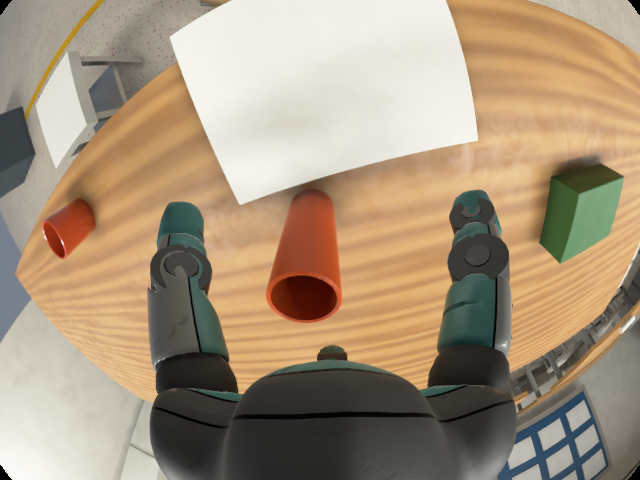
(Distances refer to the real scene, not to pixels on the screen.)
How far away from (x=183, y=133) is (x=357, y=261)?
0.830 feet

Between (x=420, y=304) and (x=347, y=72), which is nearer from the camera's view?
(x=347, y=72)

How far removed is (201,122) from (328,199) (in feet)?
0.511

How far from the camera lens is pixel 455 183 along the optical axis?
23.1 cm

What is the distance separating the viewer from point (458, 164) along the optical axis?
219 mm

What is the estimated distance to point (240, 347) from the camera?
41.3cm

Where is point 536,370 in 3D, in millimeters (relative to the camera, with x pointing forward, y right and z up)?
(2899, 4572, -2756)

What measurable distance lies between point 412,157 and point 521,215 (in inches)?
7.90

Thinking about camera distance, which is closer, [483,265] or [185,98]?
[483,265]

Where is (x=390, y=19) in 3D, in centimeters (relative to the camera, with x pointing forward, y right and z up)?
(13.3, 6.1, 19.0)

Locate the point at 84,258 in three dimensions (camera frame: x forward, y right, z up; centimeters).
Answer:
(30.5, -47.6, -3.7)

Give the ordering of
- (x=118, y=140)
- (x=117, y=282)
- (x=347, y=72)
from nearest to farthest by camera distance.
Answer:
(x=347, y=72) → (x=118, y=140) → (x=117, y=282)

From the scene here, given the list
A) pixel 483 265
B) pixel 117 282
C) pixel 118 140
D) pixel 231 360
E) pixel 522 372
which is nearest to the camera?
pixel 483 265

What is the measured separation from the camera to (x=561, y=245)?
21.5 cm

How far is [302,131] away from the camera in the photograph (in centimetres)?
19.4

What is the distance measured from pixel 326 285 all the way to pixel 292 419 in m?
0.153

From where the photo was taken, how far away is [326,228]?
0.181 metres

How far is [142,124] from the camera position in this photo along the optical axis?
0.192 meters

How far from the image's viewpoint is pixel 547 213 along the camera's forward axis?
0.237 meters

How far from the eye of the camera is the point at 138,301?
1.173ft

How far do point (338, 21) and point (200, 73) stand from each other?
0.430 ft

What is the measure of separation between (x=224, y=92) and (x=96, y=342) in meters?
0.973

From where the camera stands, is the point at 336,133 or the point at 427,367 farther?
the point at 427,367
